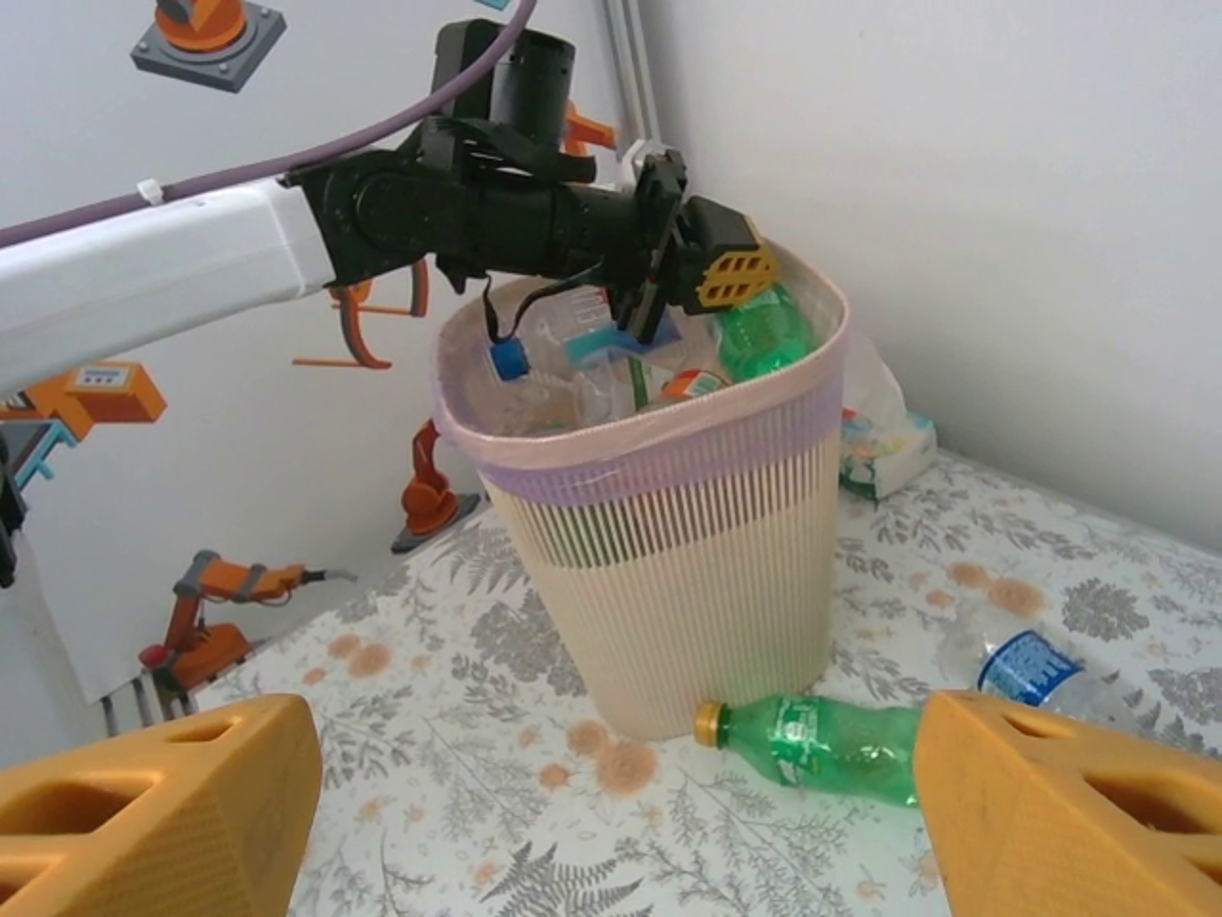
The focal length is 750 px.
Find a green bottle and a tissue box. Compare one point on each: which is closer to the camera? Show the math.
Green bottle: at (816, 744), depth ≈ 48.5 cm
Tissue box: at (881, 457), depth ≈ 71.5 cm
Comparison: 48.5 < 71.5
Answer: green bottle
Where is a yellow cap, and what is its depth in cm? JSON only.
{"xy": [711, 711], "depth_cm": 53.3}
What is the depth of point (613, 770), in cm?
56.1
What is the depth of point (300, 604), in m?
0.85
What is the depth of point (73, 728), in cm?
41.7
